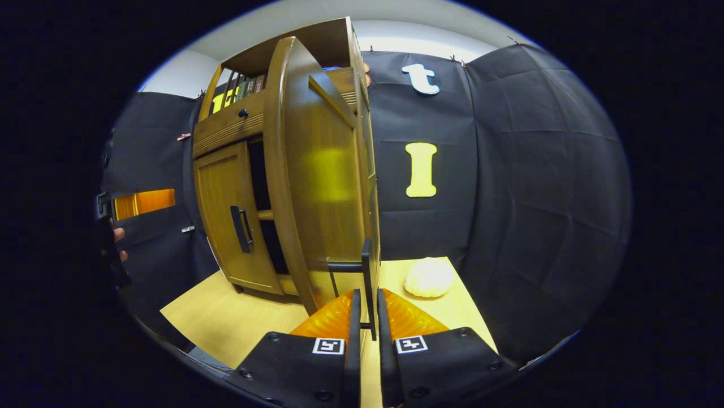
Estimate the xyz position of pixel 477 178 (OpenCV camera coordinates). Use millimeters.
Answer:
(649, -194, 868)

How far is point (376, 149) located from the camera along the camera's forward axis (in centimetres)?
82.5

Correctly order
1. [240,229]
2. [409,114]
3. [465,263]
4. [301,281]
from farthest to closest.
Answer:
[465,263] → [409,114] → [240,229] → [301,281]

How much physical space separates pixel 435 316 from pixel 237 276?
0.679m

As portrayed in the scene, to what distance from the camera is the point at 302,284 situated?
127 millimetres

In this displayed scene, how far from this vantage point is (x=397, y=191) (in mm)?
884

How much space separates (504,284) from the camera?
2.103 feet

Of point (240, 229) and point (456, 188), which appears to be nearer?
point (240, 229)

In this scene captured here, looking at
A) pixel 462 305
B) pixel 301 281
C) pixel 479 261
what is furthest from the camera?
pixel 479 261

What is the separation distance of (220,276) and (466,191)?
1.437 meters

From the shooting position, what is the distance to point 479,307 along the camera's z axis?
781 mm

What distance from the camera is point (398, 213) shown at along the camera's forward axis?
917mm

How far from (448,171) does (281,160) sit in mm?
925

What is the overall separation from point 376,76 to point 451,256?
1.263 meters

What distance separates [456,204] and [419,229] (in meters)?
0.260

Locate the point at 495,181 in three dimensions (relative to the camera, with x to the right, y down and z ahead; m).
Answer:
(0.672, -0.155, 0.737)

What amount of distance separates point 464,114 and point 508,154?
0.369 meters

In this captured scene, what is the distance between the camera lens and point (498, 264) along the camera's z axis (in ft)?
2.340

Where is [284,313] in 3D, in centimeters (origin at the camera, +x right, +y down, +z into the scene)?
(-26.7, 40.4, 47.6)

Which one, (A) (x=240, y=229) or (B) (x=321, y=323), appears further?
(A) (x=240, y=229)

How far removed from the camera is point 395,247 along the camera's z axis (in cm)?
97.2

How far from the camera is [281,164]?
0.345 feet

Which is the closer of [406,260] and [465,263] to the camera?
[406,260]
